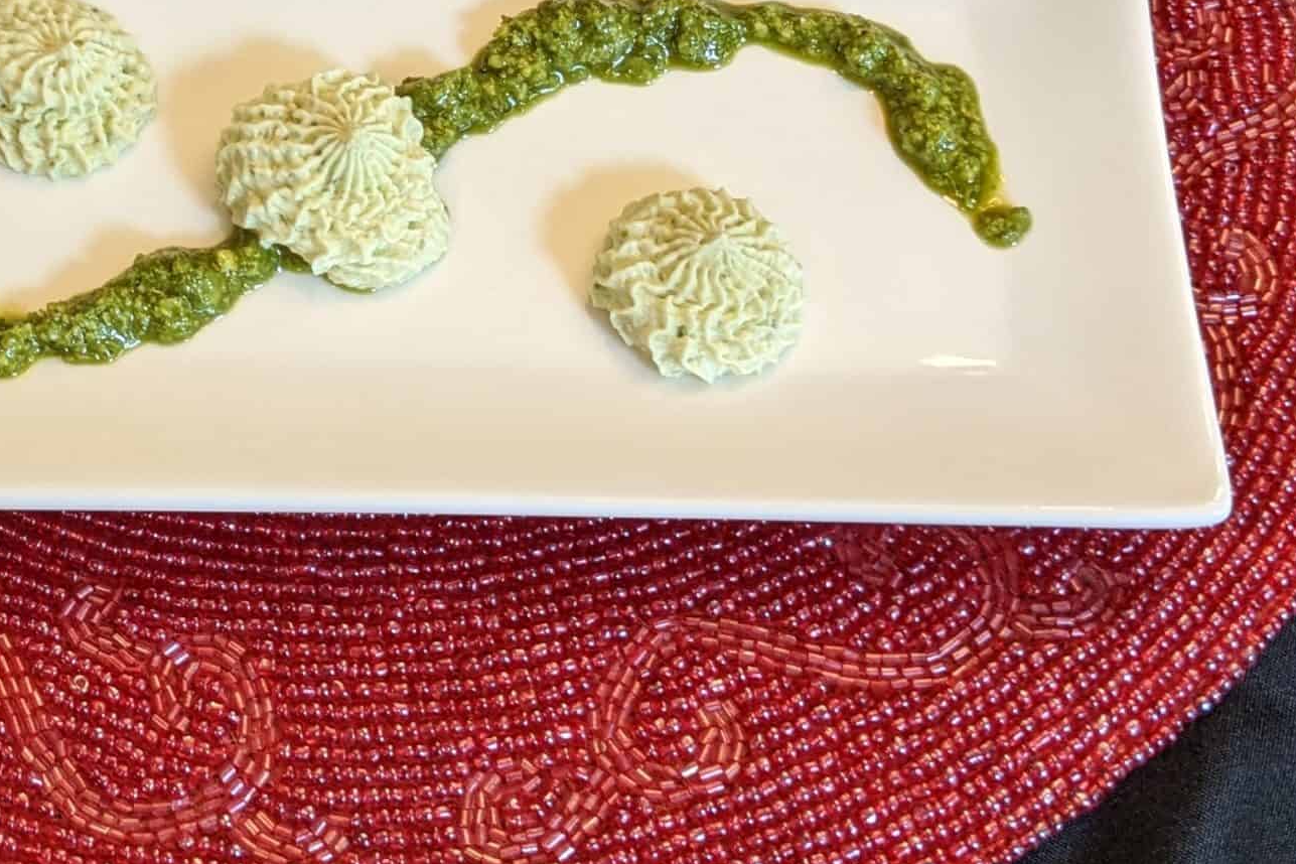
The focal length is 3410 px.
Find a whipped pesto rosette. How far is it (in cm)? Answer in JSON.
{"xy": [336, 179], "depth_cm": 52.1}
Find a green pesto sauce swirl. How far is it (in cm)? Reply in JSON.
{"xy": [452, 107], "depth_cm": 54.3}
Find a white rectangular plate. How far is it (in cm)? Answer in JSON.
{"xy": [525, 197], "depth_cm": 53.8}
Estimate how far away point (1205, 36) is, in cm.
56.4
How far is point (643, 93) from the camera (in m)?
0.546
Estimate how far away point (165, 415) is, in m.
0.517
